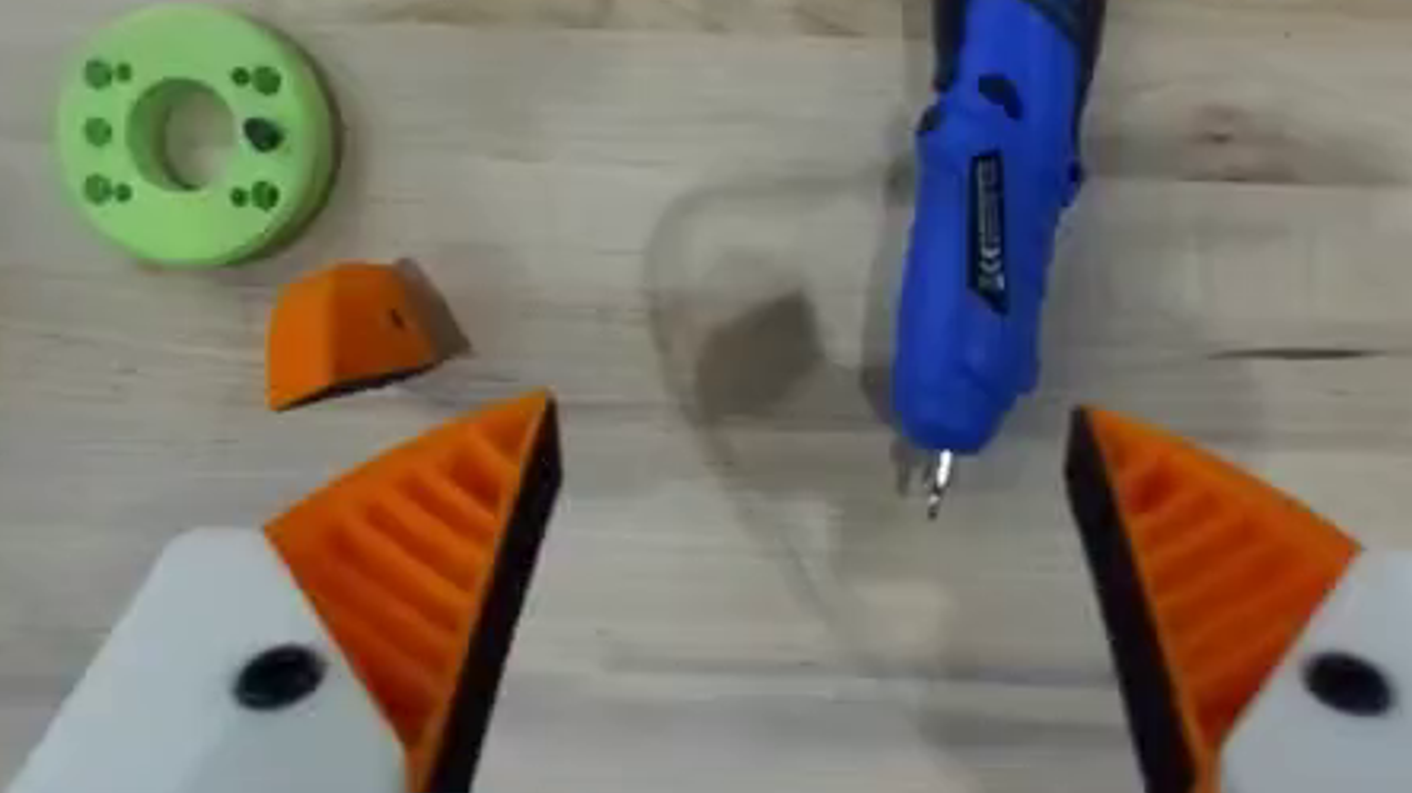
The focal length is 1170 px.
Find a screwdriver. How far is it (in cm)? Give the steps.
Pixel: (1018, 11)
Opposite edges: (919, 158), (1080, 179)
Span in pixels = sqrt((1080 - 919)^2 + (179 - 158)^2) = 162 px
True span: about 5.3 cm
Distance from the camera = focal length * true span / span in pixels = 1170 * 5.3 / 162 = 38.3 cm
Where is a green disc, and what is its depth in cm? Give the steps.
Pixel: (170, 52)
Opposite edges: (55, 136), (333, 136)
Span in pixels = 333 - 55 = 278 px
True span: about 9.2 cm
Distance from the camera = focal length * true span / span in pixels = 1170 * 9.2 / 278 = 38.7 cm
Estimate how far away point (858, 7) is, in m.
0.404
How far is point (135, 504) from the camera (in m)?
0.423
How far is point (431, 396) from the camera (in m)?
0.417
